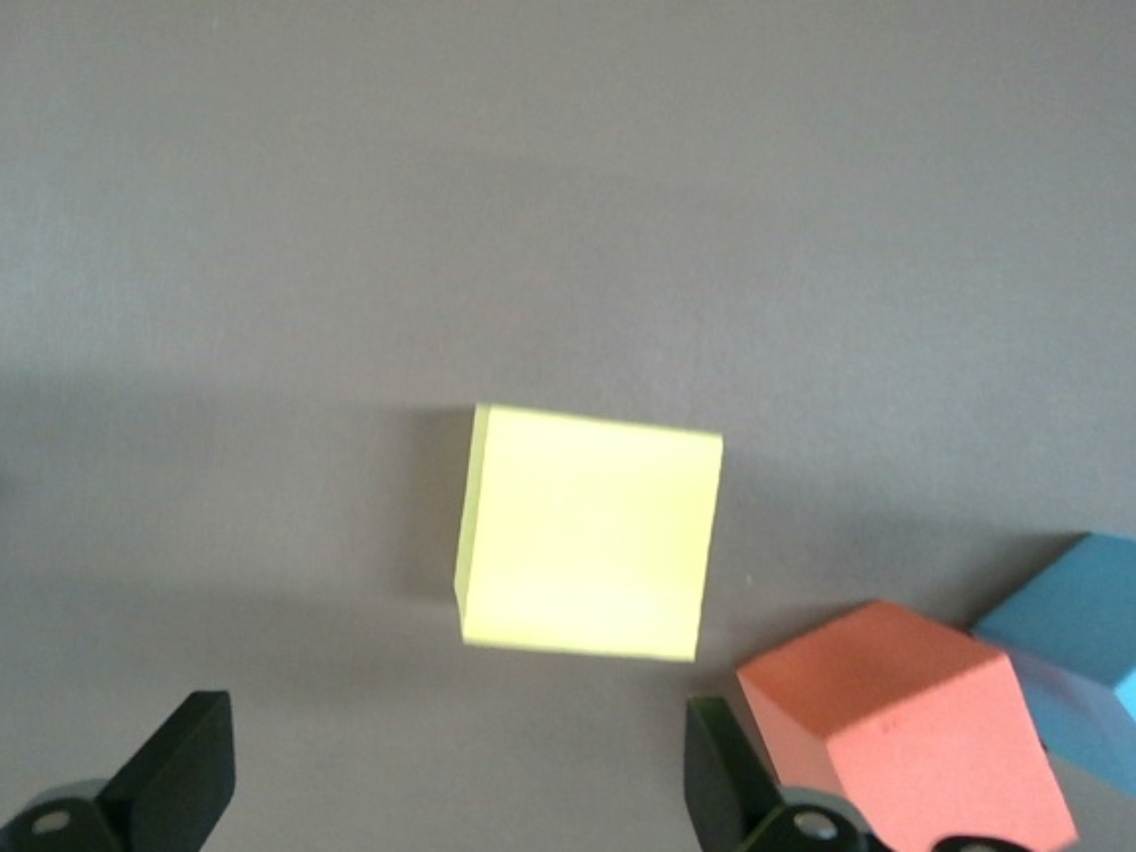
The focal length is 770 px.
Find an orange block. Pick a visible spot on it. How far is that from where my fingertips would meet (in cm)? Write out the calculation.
Where the fingertips would meet: pixel (458, 738), depth ≈ 16.4 cm
Orange block: pixel (908, 725), depth ≈ 21.1 cm
Forward = object depth - fingertip depth = 21.1 - 16.4 = 4.7 cm
Right of the fingertips ≈ 12.1 cm
Down from the fingertips ≈ 1.5 cm
Distance = √(forward² + right² + down²) = √(4.7² + 12.1² + 1.5²) = 13.1 cm
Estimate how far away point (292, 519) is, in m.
0.248
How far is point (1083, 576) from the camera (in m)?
0.262
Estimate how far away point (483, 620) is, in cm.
19.4
